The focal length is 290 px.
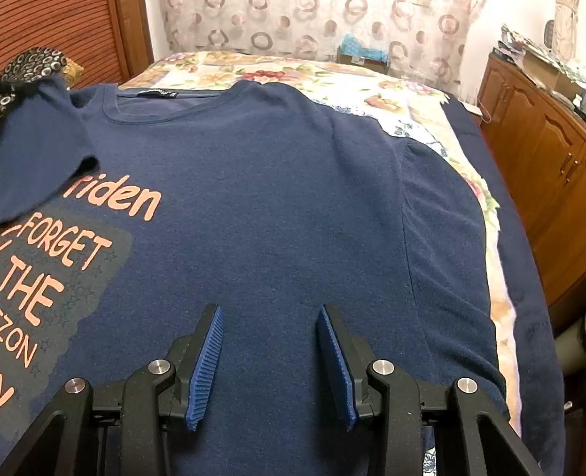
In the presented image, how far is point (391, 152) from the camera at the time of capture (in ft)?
0.676

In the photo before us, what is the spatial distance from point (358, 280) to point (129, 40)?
1538 millimetres

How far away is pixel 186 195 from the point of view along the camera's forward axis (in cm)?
17.8

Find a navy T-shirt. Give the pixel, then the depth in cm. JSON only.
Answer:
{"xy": [268, 210], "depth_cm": 17.2}

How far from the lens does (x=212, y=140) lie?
0.712 ft

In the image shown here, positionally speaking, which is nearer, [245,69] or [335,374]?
[335,374]

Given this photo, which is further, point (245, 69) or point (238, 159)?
point (245, 69)

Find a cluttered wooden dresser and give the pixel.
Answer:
(568, 171)

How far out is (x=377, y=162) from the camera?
0.198m

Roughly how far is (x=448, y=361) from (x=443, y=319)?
2.1cm

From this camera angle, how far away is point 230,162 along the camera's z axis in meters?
0.200

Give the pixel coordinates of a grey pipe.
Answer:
(582,337)

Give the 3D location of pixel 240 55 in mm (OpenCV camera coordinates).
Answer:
(-242, -903, 1215)

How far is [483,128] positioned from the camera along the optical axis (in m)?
1.554

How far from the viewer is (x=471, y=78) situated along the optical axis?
4.942ft

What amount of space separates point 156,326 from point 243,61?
136.7cm

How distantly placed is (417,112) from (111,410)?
1134mm

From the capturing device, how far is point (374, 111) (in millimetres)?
895

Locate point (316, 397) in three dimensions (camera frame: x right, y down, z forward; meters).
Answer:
(0.011, 0.066, 0.107)

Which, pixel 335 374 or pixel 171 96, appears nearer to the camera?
pixel 335 374
